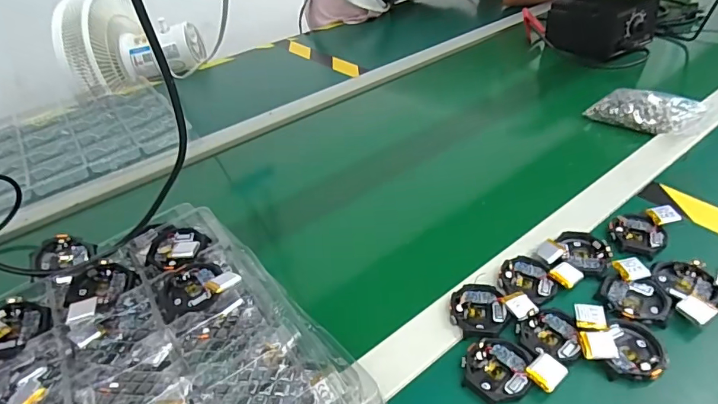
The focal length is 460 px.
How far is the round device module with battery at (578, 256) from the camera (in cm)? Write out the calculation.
Opposite edges: (540, 244), (609, 263)
Physical size ≈ 6.7 cm
Size in pixels = sqrt((609 - 540)^2 + (263 - 244)^2) = 72 px
Depth = focal length * physical size / size in pixels = 460 * 6.7 / 72 = 42.8 cm
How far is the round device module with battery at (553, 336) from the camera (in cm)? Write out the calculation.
Opposite edges: (516, 333), (579, 333)
Physical size ≈ 4.9 cm
Size in pixels = 579 - 516 = 63 px
Depth = focal length * physical size / size in pixels = 460 * 4.9 / 63 = 35.8 cm
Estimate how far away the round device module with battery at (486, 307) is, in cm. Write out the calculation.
Opposite edges: (449, 301), (533, 302)
Physical size ≈ 7.0 cm
Size in pixels = sqrt((533 - 449)^2 + (302 - 301)^2) = 84 px
Depth = focal length * physical size / size in pixels = 460 * 7.0 / 84 = 38.3 cm
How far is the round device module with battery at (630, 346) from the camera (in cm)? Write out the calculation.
Opposite edges: (600, 360), (668, 360)
Physical size ≈ 5.0 cm
Size in pixels = 668 - 600 = 68 px
Depth = focal length * physical size / size in pixels = 460 * 5.0 / 68 = 33.8 cm
